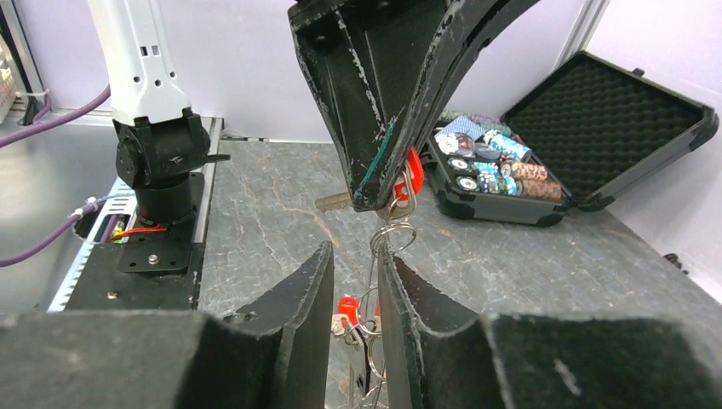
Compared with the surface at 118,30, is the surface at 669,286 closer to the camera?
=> No
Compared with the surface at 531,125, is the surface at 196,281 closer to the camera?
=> Yes
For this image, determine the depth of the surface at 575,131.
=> 0.669 meters
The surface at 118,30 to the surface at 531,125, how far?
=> 0.722 meters
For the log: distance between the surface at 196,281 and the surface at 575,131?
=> 0.671 meters
